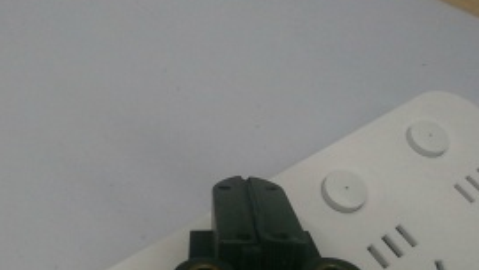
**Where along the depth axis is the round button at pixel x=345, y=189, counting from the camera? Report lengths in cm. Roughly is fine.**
Estimated at 12cm.

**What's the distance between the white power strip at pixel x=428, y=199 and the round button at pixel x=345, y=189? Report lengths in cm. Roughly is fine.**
3cm or so.

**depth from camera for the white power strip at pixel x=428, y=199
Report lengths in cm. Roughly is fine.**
It's about 13cm away.

